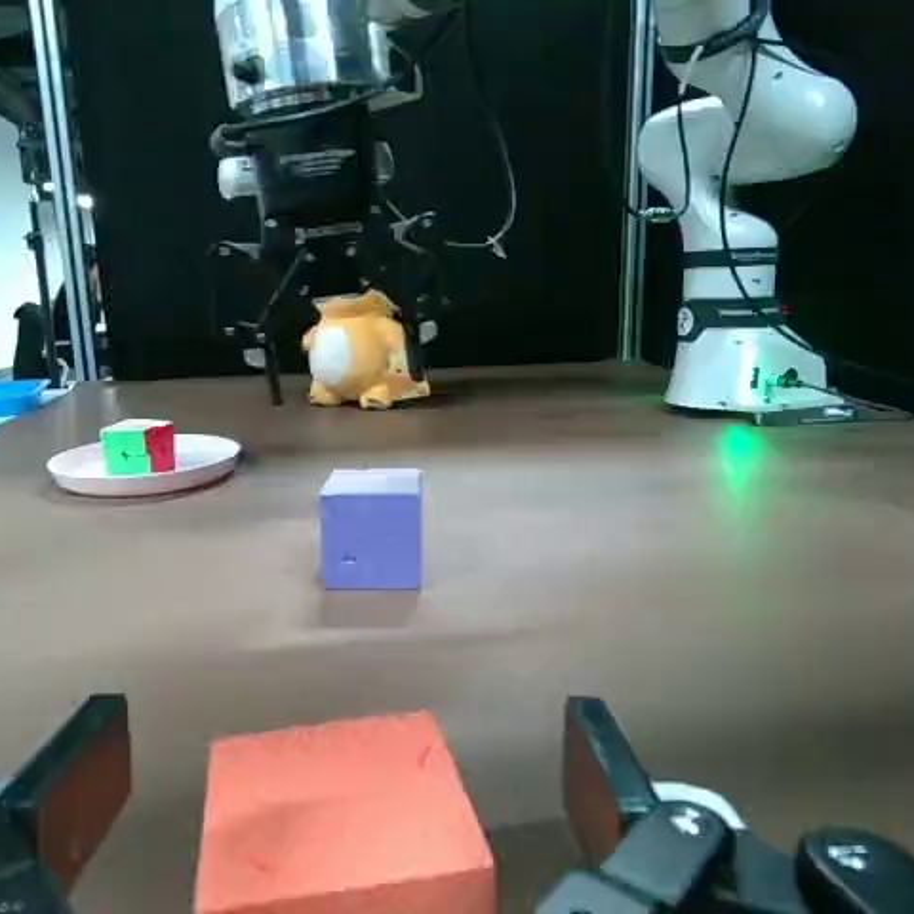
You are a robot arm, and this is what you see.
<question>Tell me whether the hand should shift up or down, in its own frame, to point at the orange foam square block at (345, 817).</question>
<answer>down</answer>
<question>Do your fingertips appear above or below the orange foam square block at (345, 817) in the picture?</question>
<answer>above</answer>
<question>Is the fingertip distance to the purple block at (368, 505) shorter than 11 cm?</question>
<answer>no</answer>
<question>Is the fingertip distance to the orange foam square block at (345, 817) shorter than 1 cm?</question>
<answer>no</answer>
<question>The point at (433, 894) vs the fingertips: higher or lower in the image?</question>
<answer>lower</answer>
